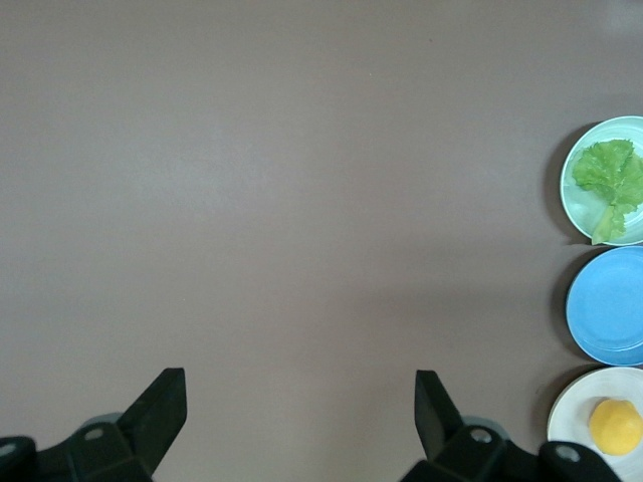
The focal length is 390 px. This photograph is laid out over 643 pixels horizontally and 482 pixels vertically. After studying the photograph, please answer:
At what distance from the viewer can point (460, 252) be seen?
2.087ft

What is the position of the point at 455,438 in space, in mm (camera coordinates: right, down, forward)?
(36, 53, 106)

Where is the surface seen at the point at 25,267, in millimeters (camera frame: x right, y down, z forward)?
(-501, 37, 646)

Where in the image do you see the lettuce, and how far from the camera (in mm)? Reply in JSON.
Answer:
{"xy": [610, 174], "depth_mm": 605}

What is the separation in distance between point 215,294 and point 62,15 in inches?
19.62

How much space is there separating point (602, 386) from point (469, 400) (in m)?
0.217

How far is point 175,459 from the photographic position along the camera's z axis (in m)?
0.678

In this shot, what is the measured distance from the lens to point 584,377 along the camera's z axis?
25.01 inches

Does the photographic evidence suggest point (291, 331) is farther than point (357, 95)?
Yes

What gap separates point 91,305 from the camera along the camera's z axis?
0.651 meters

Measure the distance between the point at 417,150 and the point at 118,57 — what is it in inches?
19.54

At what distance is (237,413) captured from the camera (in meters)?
0.668

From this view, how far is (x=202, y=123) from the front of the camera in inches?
24.37

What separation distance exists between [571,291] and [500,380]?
186 mm

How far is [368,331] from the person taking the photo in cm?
65.1

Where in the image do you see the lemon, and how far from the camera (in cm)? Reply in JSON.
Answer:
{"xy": [615, 425], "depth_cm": 61.5}

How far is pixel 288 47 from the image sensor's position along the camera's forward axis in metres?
0.606
